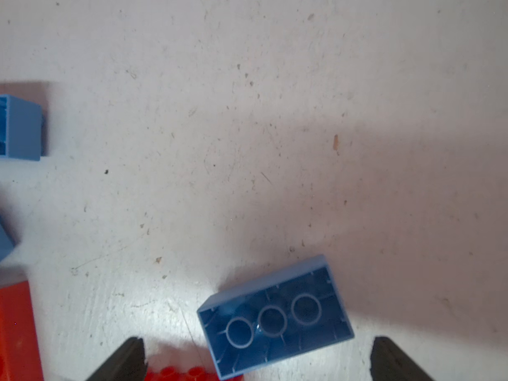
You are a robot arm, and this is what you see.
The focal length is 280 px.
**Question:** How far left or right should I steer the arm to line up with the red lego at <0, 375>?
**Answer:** Left by 0.140 m

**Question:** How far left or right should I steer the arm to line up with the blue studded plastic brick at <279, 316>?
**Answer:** Right by 0.013 m

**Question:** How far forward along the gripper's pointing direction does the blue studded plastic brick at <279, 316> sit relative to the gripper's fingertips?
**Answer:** Approximately 0.030 m

